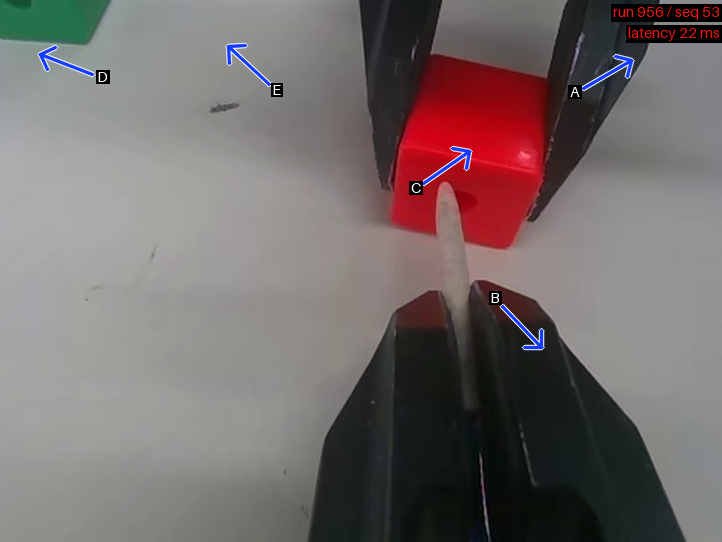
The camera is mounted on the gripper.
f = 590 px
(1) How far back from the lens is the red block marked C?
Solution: 113 mm.
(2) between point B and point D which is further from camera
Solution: Point D.
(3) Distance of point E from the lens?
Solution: 166 mm.
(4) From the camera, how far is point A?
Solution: 107 mm.
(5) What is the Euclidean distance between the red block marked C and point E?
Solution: 89 mm.
